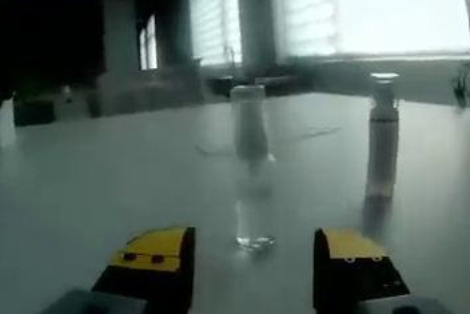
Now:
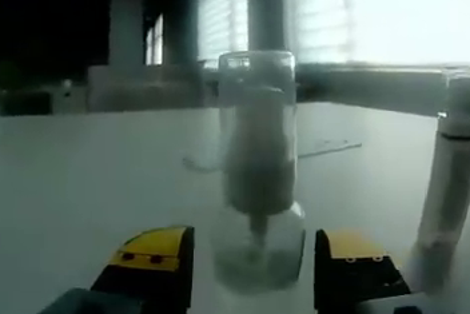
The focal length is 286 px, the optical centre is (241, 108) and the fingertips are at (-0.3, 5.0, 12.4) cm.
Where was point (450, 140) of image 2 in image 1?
[376, 123]
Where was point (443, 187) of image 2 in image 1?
[373, 157]
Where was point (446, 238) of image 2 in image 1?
[382, 192]
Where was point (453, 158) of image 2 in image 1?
[378, 136]
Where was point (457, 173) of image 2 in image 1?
[383, 147]
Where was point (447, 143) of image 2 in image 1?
[375, 125]
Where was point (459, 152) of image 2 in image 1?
[382, 132]
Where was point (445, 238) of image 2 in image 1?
[381, 192]
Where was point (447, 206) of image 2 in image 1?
[377, 170]
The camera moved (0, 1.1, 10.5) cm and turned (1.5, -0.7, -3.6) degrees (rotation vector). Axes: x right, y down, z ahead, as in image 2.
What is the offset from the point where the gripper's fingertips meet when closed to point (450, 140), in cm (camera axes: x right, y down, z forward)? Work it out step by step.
Same point in image 1: (376, 123)
Lens distortion: too large to triangulate
Estimated depth ≈ 13.5 cm
Right of the camera ≈ 12.4 cm
Down from the camera ≈ 1.9 cm
From the fingertips = (right, down, depth) - fingertips = (12.4, 1.9, 13.5) - (-0.3, 5.0, 12.4) = (12.7, -3.1, 1.1) cm
Between the fingers? no
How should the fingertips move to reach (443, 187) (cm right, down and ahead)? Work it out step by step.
Same point in image 1: (373, 157)
Lens distortion: too large to triangulate
Estimated depth ≈ 13.8 cm
Right of the camera ≈ 12.5 cm
Down from the camera ≈ 4.9 cm
From the fingertips = (right, down, depth) - fingertips = (12.5, 4.9, 13.8) - (-0.3, 5.0, 12.4) = (12.8, -0.1, 1.4) cm
Between the fingers? no
